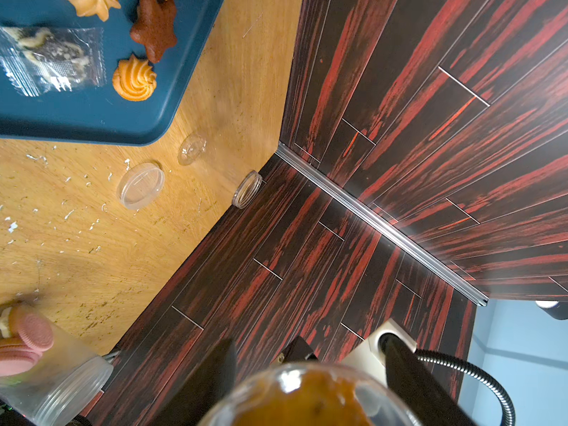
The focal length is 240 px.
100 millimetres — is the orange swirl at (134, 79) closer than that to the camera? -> No
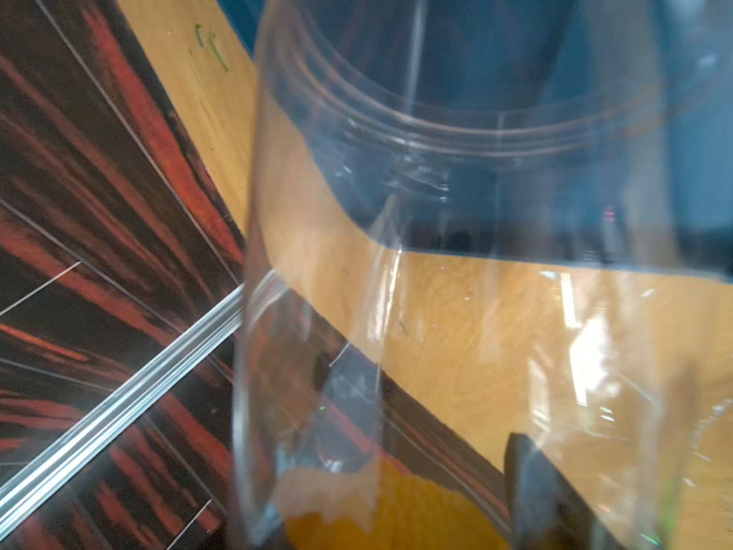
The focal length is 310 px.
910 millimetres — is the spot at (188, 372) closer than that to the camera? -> Yes
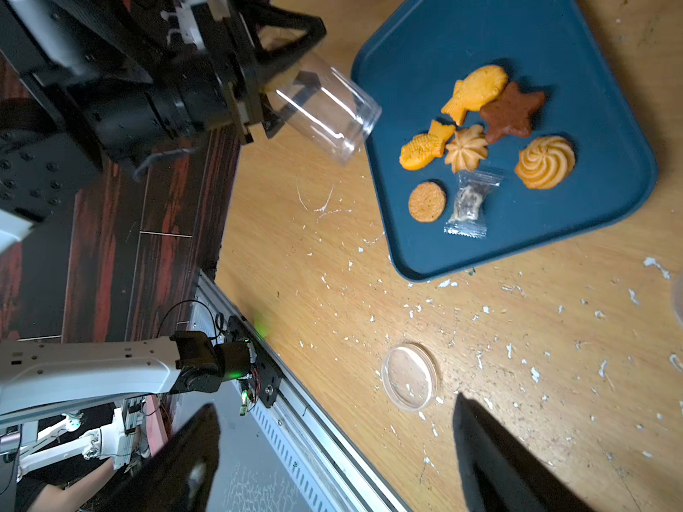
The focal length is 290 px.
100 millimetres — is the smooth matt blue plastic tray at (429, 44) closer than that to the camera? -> No
